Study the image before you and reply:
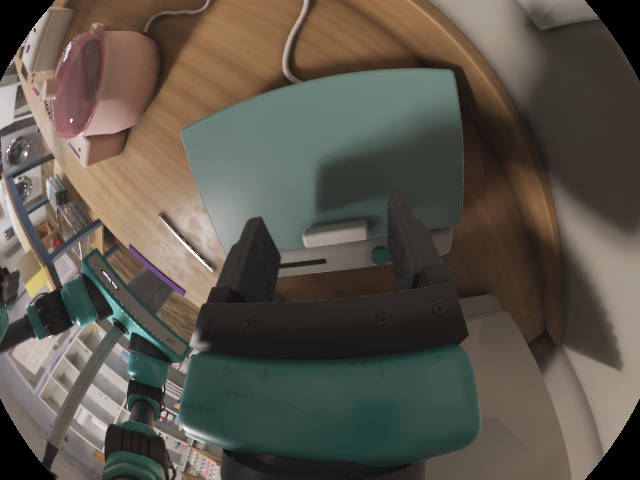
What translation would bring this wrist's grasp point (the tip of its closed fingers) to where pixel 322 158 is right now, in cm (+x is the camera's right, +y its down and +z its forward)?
(-0.3, -5.1, 1.2)

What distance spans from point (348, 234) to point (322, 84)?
0.108 meters

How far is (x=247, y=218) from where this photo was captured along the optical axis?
17.2 cm

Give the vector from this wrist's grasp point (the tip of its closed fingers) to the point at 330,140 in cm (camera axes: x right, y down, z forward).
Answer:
(0.2, -6.2, 0.5)

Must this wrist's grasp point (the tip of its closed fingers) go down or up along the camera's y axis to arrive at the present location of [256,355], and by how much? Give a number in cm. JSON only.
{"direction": "down", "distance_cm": 4.2}

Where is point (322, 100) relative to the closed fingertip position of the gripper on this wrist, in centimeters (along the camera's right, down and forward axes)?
(-0.3, -8.7, -0.9)

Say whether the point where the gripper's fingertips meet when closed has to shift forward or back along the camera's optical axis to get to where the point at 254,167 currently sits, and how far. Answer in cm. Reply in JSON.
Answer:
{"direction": "forward", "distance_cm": 1.8}

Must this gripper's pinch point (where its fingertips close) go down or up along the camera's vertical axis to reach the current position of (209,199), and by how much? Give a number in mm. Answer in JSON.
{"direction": "up", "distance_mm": 29}

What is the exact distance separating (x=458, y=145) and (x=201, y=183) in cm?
20.6

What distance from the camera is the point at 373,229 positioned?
0.548ft

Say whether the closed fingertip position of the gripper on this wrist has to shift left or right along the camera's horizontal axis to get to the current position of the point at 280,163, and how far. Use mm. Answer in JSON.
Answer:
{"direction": "left", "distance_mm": 34}

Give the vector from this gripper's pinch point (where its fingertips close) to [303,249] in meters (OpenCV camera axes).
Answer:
(-0.020, 0.015, 0.064)

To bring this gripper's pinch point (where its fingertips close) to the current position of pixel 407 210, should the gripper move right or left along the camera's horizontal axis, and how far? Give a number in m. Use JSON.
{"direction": "right", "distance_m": 0.038}

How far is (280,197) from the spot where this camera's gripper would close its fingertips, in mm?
53

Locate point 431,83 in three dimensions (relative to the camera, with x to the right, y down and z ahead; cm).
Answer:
(7.7, -10.7, 10.6)

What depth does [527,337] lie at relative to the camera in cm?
35.7

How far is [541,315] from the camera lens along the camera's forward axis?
12.25 inches

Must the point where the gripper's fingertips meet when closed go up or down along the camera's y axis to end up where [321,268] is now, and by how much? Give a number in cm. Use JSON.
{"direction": "down", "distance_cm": 3.3}

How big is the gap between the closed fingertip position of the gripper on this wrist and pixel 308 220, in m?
0.041

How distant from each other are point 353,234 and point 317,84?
0.109 meters
